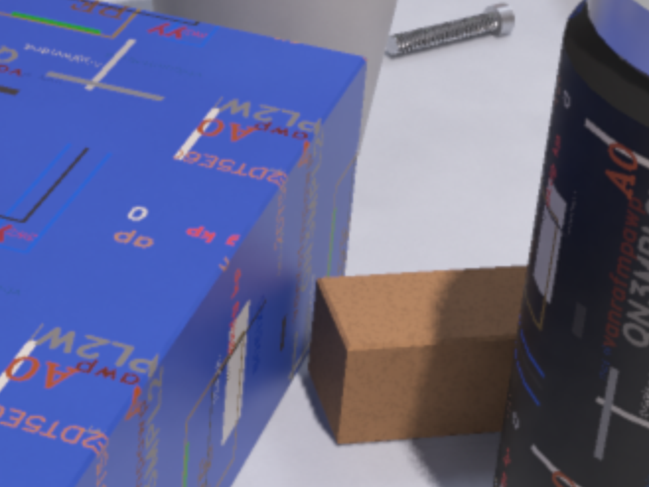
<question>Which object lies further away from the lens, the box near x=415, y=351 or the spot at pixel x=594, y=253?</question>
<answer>the box near x=415, y=351</answer>
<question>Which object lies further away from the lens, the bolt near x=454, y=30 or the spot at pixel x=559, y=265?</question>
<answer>the bolt near x=454, y=30</answer>
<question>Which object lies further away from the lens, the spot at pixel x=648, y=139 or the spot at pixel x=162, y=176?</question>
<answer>the spot at pixel x=162, y=176</answer>
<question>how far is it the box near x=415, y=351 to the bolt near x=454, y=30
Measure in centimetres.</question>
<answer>around 19.6 centimetres</answer>
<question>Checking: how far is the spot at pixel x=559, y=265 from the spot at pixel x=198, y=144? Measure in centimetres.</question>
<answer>around 8.7 centimetres</answer>
